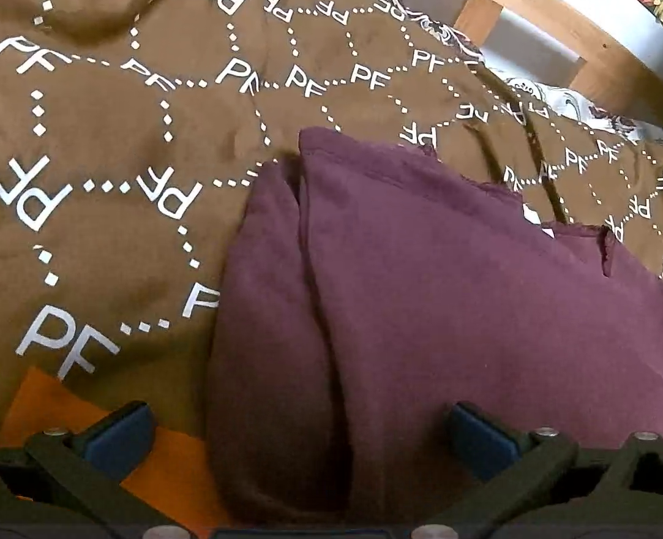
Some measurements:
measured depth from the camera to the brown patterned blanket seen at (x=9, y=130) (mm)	143
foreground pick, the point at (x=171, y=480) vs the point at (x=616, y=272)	point at (x=171, y=480)
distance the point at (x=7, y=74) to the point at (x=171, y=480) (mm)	176
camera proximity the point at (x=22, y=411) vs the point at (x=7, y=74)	point at (x=22, y=411)
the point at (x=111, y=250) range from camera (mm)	173
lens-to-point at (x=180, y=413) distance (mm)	152
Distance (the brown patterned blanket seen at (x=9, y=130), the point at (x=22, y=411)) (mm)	109
